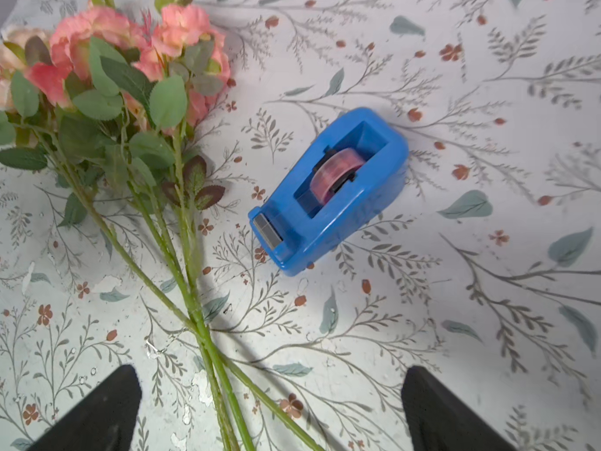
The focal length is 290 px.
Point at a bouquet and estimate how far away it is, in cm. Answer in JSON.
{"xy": [101, 94], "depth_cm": 25.9}
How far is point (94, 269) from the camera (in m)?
0.28
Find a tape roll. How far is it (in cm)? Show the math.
Pixel: (346, 160)
Edge pixels: (314, 194), (355, 151)
Size in pixels = sqrt((355 - 314)^2 + (194 - 151)^2) = 59 px
Physical size: about 3.6 cm
Depth = focal length * physical size / size in pixels = 290 * 3.6 / 59 = 17.7 cm
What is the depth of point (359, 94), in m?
0.26
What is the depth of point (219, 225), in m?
0.26
